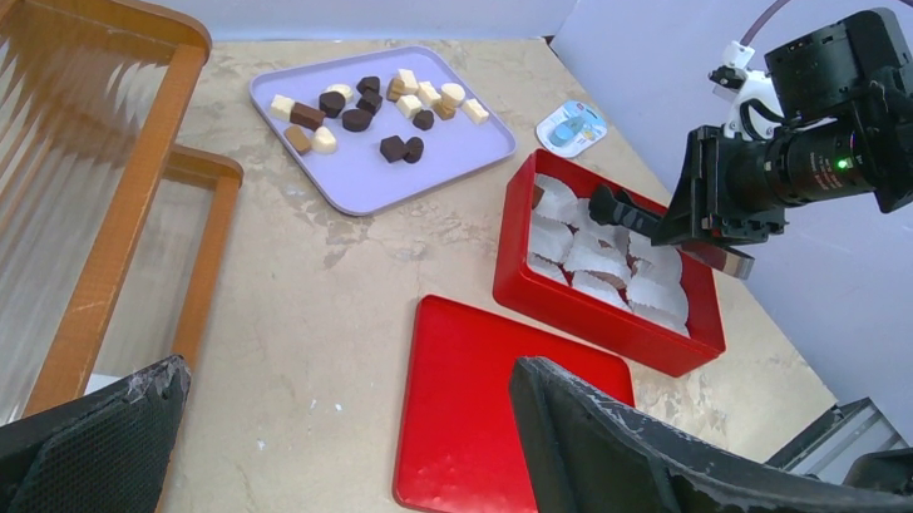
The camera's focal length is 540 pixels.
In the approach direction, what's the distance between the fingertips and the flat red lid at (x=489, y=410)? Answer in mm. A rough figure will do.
164 mm.
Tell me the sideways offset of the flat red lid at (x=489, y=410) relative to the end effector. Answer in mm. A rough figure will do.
Estimate: 101 mm right.
